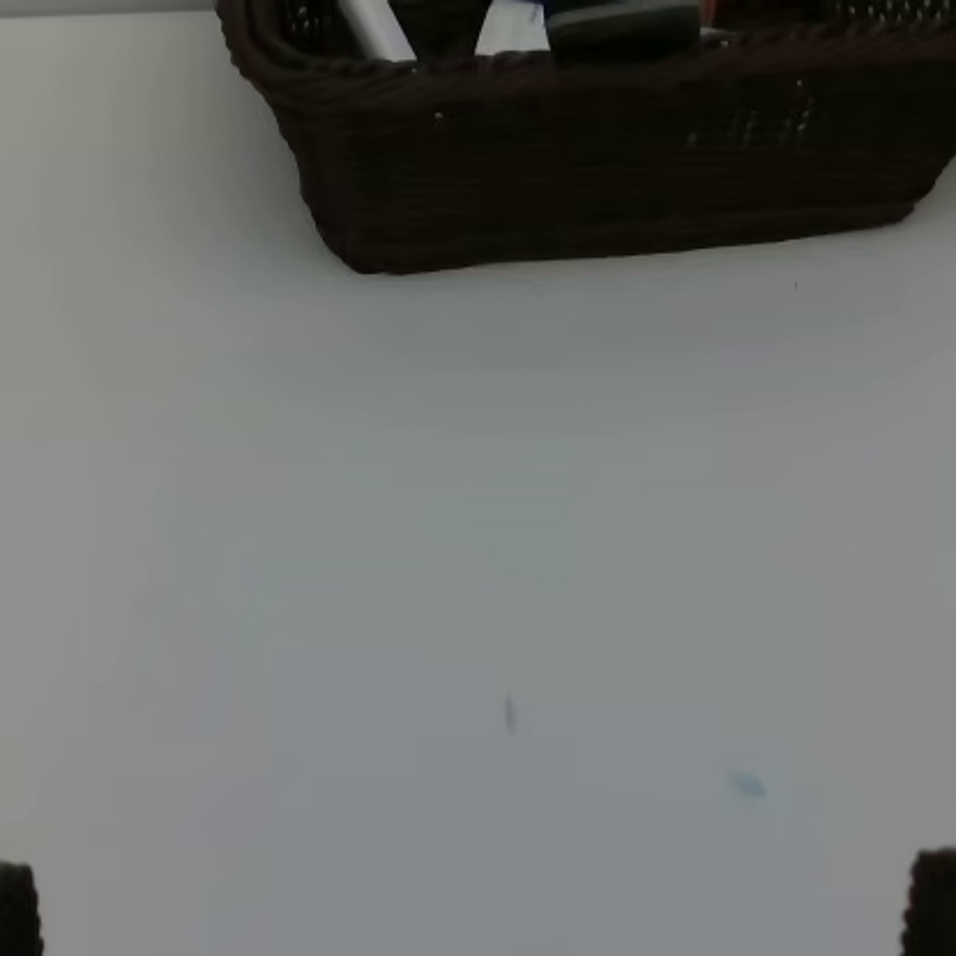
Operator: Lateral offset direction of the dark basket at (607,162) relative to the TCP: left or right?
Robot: Confirmed: right.
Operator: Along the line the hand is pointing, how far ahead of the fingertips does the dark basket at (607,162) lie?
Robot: That'd be 326mm.
